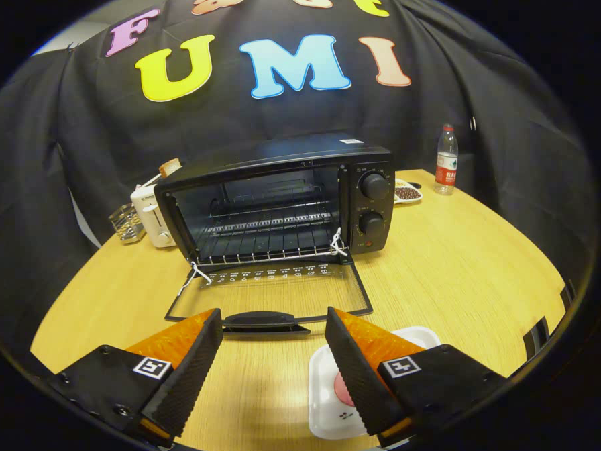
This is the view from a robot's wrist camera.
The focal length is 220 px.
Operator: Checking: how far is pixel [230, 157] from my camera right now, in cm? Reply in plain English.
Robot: Pixel [230, 157] appears at a camera distance of 33.1 cm.
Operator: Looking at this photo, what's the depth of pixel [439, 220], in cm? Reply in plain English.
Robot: From the lens, pixel [439, 220] is about 40.6 cm away.
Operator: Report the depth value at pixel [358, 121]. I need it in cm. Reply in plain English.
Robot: Pixel [358, 121] lies at roughly 65.6 cm from the camera.
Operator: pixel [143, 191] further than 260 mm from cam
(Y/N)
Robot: Y
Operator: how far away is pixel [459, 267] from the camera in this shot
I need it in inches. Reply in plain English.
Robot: In camera coordinates, pixel [459, 267] has a depth of 11.3 in.
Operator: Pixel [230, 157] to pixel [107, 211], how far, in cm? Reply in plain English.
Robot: Going straight from pixel [230, 157] to pixel [107, 211] covers 75.0 cm.
